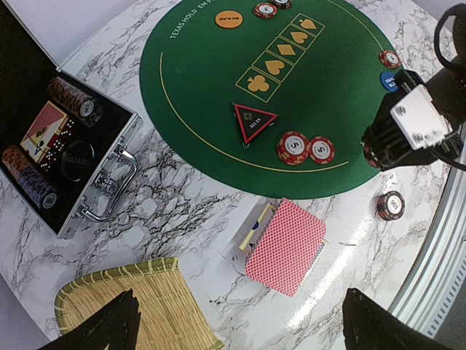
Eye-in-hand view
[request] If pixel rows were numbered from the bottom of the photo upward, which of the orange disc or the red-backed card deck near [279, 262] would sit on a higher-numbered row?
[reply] the orange disc
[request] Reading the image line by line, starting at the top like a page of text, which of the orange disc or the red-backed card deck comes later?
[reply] the red-backed card deck
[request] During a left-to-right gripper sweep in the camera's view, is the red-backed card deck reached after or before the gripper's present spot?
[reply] after
